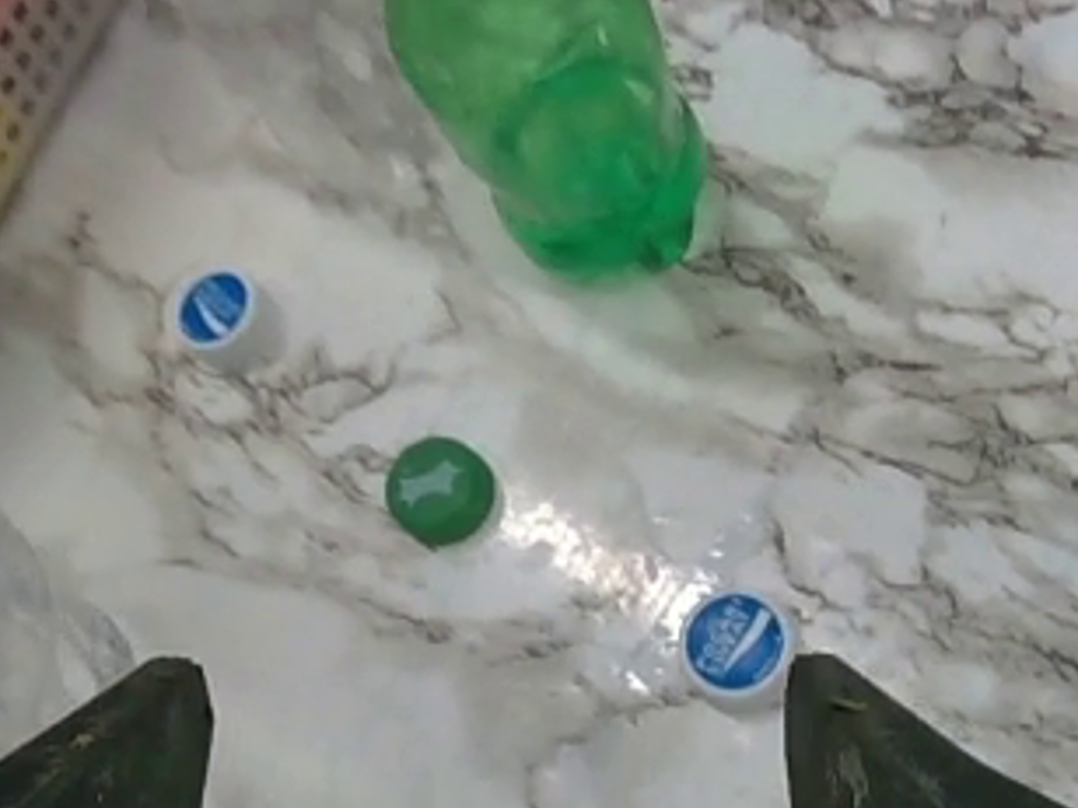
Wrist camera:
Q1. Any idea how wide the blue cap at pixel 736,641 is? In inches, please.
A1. 1 inch

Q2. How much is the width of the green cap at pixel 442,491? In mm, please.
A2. 31 millimetres

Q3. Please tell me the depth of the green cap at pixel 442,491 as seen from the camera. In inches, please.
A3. 15 inches

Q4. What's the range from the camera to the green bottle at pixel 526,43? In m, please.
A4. 0.30 metres

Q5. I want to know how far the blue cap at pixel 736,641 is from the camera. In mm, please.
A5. 343 millimetres

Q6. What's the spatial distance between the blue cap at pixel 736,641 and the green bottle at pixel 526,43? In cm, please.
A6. 15 centimetres

